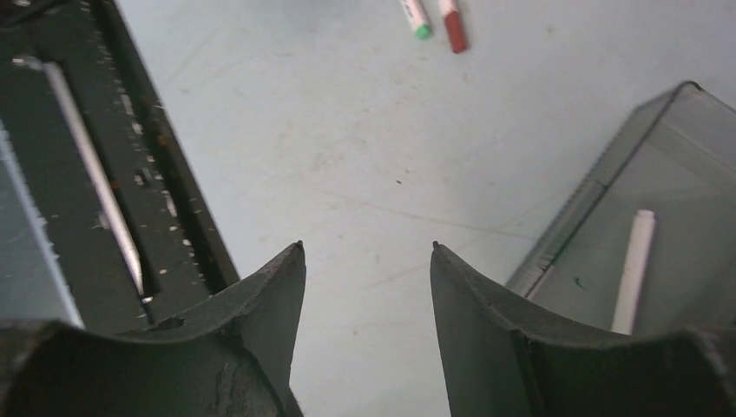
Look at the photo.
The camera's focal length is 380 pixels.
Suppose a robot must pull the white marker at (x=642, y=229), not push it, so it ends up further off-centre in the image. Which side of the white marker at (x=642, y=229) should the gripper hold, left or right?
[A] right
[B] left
[A]

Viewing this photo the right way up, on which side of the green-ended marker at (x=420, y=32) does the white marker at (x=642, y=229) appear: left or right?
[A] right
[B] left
[A]

